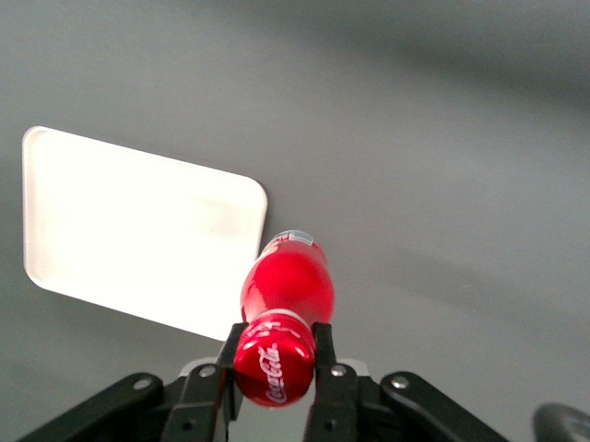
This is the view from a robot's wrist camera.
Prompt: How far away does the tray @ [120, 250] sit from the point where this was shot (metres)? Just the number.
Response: 0.551

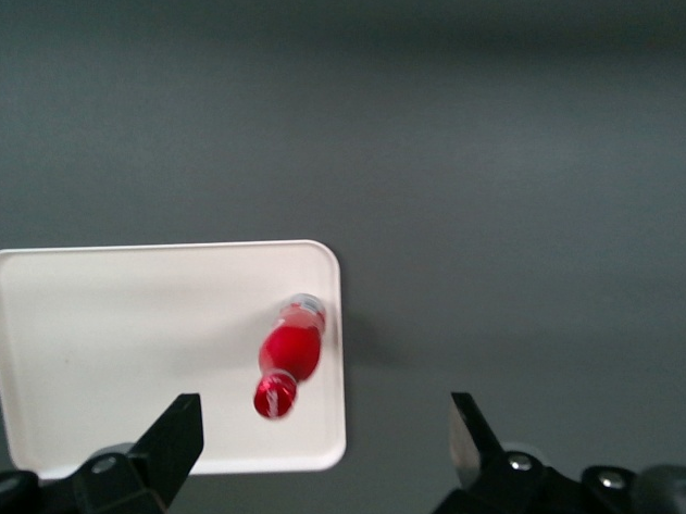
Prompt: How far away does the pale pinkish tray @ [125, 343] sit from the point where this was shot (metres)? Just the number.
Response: 0.461

